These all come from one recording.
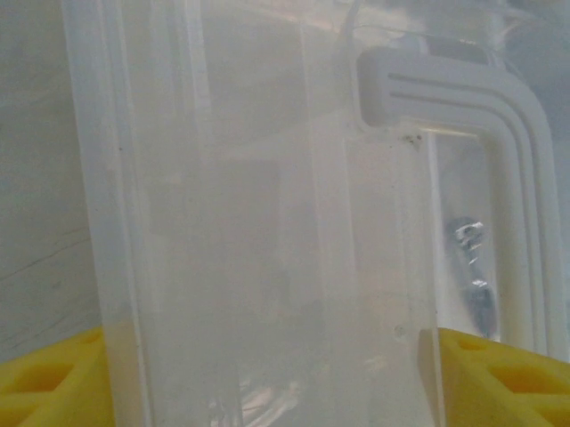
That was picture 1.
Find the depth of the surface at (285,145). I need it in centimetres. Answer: 22.9
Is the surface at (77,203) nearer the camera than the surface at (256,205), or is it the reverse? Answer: surface at (77,203)
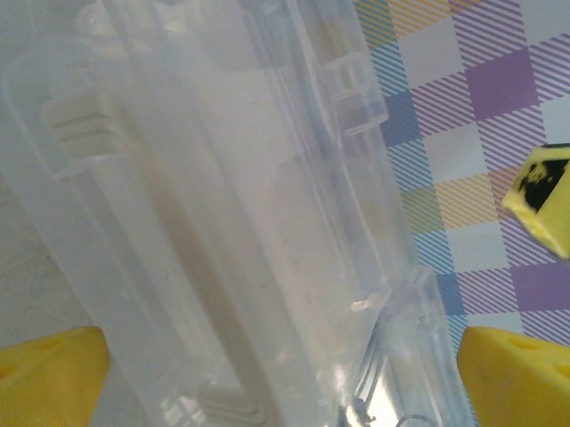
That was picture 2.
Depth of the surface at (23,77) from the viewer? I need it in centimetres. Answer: 22.6
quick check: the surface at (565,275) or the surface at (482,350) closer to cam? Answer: surface at (482,350)
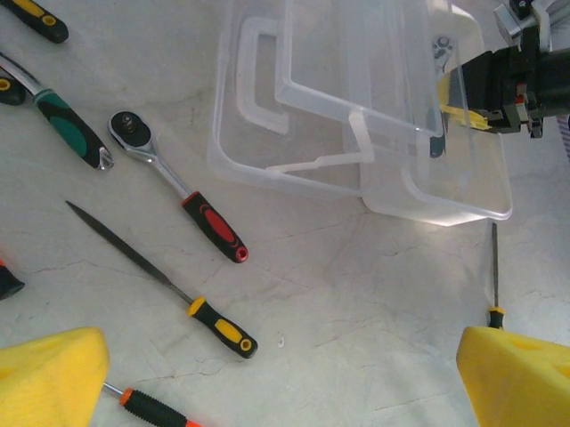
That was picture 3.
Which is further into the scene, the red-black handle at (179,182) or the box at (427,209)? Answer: box
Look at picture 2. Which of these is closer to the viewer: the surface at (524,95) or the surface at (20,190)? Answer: surface at (20,190)
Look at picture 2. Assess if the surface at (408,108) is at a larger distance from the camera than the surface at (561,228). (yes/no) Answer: yes
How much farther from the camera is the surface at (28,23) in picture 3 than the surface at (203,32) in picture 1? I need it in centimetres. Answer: 5.0
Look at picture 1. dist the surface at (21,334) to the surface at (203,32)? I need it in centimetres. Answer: 18.5
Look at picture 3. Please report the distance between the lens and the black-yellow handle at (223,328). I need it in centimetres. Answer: 25.6
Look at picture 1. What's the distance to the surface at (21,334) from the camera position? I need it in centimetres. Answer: 16.0
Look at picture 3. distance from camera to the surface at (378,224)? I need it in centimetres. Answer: 36.9
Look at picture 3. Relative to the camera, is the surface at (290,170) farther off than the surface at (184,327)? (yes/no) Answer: yes
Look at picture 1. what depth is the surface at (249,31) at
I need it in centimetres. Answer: 21.9
